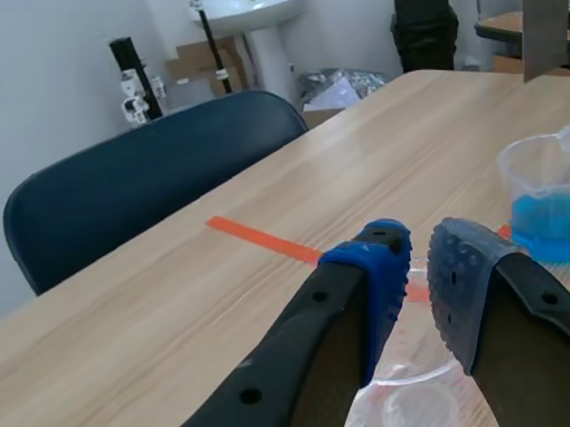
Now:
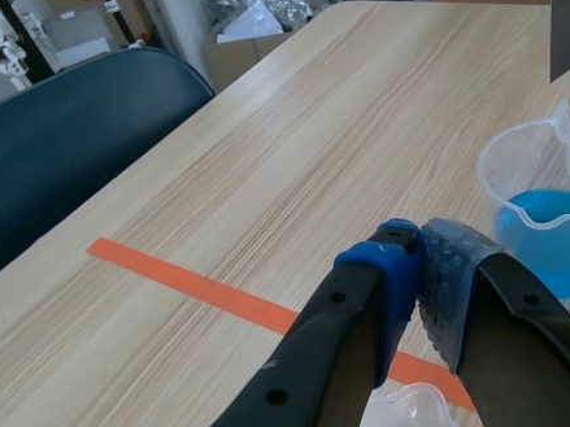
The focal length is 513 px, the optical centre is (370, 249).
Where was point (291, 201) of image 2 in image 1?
[361, 200]
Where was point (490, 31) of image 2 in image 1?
[533, 95]
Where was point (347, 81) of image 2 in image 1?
[413, 125]
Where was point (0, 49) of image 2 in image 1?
[130, 102]
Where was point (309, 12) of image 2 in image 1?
[385, 84]
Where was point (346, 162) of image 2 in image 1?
[406, 177]
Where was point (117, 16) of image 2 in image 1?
[225, 82]
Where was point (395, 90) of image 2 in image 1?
[450, 132]
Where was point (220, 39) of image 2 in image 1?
[306, 108]
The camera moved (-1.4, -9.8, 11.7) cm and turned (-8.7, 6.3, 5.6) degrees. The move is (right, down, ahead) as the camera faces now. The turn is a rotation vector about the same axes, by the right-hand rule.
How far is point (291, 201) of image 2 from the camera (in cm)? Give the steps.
In image 1: (361, 200)
Lens distortion: small
Corrected for the turn = (361, 200) rotated by (8.7, -6.3, -5.6) degrees = (294, 123)
Shift in y = 123 − 201 = -78 px
Pixels from centre = 123 − 249 = -126 px
Depth = (focal length × move down − pixels from centre × move ahead) ÷ shift = (513 × (-9.8) − (-126) × 11.7) ÷ (-78) = (-5027.4 − (-1474.2)) ÷ (-78) = -3553.2 ÷ (-78) = 45.6 cm
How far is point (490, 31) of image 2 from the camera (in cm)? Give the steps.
In image 1: (533, 95)
Lens distortion: small
Corrected for the turn = (533, 95) rotated by (8.7, -6.3, -5.6) degrees = (461, -2)
Shift in y = -2 − 31 = -33 px
Pixels from centre = -2 − 249 = -251 px
Depth = (focal length × move down − pixels from centre × move ahead) ÷ shift = (513 × (-9.8) − (-251) × 11.7) ÷ (-33) = (-5027.4 − (-2936.7)) ÷ (-33) = -2090.7 ÷ (-33) = 63.4 cm
